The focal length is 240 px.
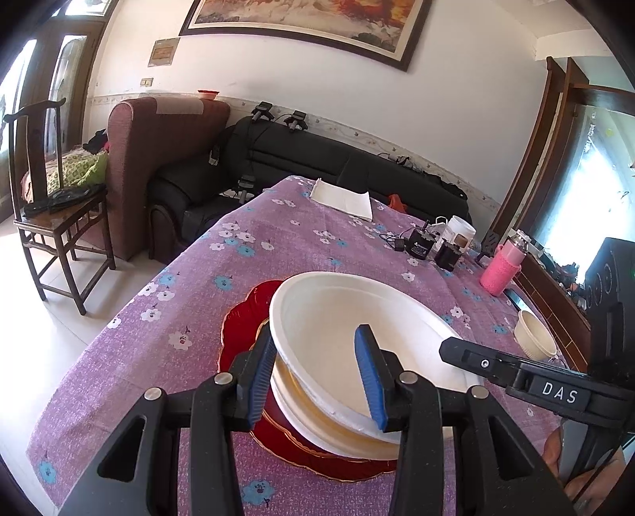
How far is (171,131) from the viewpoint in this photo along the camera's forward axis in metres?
0.995

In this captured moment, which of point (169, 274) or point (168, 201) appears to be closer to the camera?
point (169, 274)

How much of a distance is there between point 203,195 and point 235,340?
120.5cm

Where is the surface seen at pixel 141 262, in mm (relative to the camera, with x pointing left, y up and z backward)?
(1057, 29, -1199)

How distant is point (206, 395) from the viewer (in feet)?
0.219

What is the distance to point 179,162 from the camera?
118.5cm

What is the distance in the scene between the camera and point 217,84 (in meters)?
1.416

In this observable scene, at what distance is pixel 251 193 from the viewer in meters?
1.328

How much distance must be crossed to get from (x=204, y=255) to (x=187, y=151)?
52.38 inches

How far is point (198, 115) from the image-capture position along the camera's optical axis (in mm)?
1151

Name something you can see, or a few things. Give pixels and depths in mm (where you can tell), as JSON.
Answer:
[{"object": "small cream bowl", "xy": [534, 335]}, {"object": "pink bottle", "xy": [500, 268], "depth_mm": 501}, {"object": "red scalloped plate", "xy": [246, 322], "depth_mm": 194}, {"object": "brown armchair", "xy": [159, 159], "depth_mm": 1027}, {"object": "large white bowl", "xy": [349, 330]}, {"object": "wooden chair", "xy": [35, 158]}]

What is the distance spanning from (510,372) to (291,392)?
122 millimetres

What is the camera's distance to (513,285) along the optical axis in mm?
625

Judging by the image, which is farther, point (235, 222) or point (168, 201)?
point (168, 201)

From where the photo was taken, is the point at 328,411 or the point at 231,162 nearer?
the point at 328,411

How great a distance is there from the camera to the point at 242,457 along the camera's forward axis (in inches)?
5.09

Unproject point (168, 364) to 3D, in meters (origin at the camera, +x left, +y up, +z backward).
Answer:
(0.121, -0.080, -0.163)

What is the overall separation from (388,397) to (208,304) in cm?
20.9
